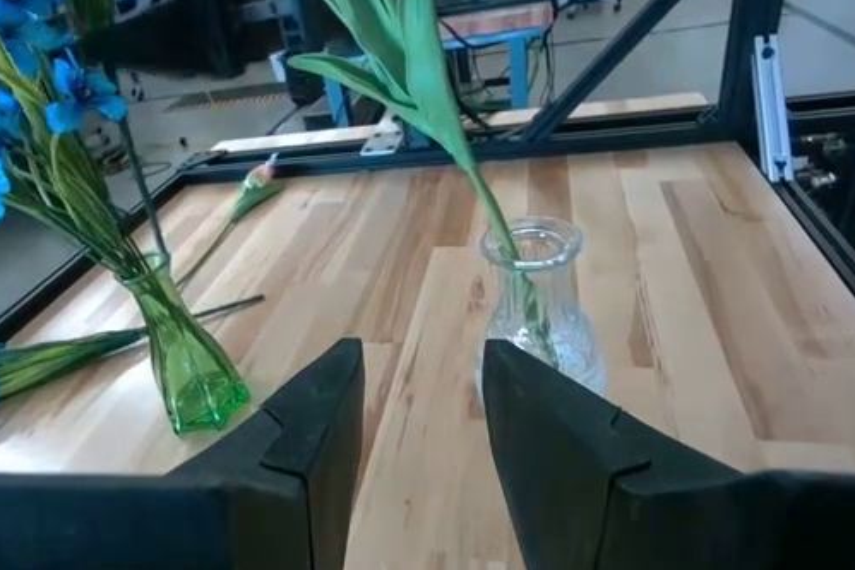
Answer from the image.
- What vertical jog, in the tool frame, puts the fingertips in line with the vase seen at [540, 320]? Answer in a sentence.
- The gripper should go 7cm down.
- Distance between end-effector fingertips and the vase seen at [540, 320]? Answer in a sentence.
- I estimate 20cm.
